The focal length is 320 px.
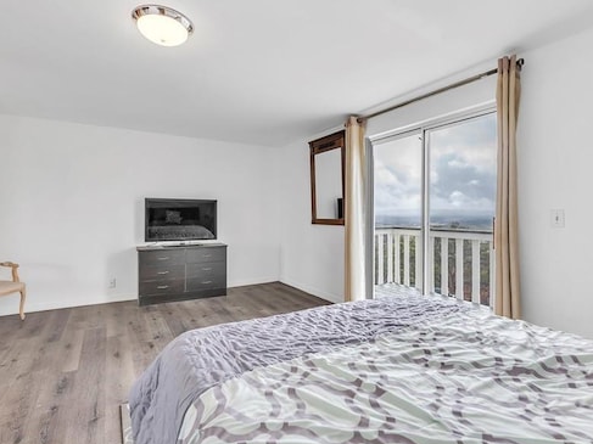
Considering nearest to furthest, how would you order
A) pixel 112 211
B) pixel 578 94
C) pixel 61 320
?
pixel 578 94 → pixel 61 320 → pixel 112 211

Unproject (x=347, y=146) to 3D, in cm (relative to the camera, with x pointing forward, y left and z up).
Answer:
(374, -60, 89)

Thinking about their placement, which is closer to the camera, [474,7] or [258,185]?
[474,7]

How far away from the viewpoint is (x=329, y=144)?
167 inches

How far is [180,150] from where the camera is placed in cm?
477

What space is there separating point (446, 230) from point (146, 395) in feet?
9.67

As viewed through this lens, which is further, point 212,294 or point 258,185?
point 258,185

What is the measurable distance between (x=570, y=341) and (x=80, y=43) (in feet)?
10.4

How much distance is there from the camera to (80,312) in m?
3.89

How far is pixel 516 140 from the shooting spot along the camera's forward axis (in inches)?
91.6

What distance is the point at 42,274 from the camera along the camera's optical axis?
3.93m

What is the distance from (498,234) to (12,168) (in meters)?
5.10

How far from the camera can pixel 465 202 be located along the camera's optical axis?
304 centimetres

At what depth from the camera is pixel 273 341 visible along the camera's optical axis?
4.65 ft

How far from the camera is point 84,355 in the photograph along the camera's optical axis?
8.92ft

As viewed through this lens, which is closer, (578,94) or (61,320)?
(578,94)

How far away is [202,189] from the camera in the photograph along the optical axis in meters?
4.98

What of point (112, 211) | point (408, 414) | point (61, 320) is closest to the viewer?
point (408, 414)

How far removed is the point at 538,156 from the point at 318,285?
3118 millimetres

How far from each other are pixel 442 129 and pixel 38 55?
132 inches

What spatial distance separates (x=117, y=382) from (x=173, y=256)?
2.21 meters

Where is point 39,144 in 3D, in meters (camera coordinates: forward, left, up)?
(3.87, 3.17, 0.97)

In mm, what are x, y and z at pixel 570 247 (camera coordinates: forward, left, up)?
(2121, -1784, -161)
